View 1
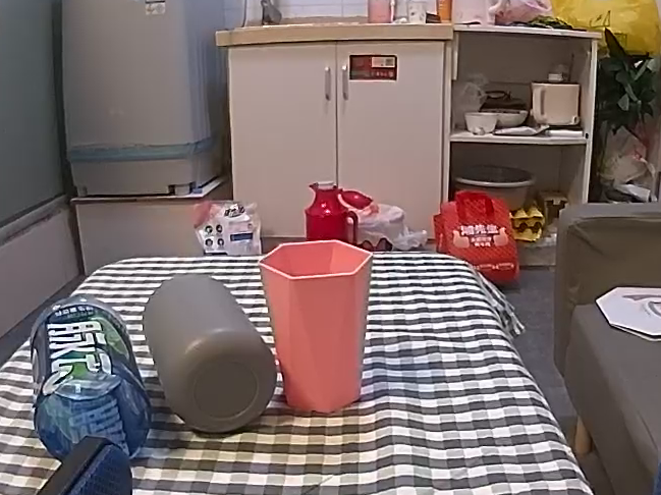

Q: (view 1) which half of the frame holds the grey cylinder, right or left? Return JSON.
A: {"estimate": "left"}
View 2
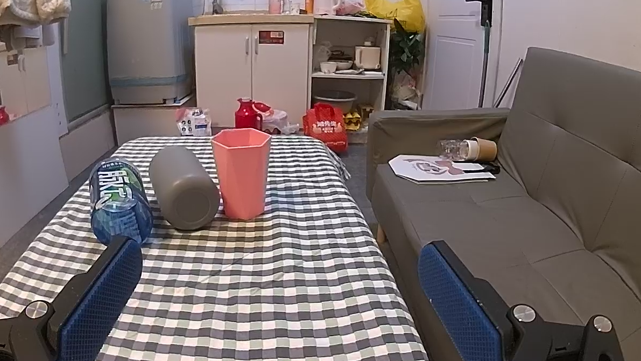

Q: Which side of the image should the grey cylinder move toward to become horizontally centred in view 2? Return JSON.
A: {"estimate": "right"}
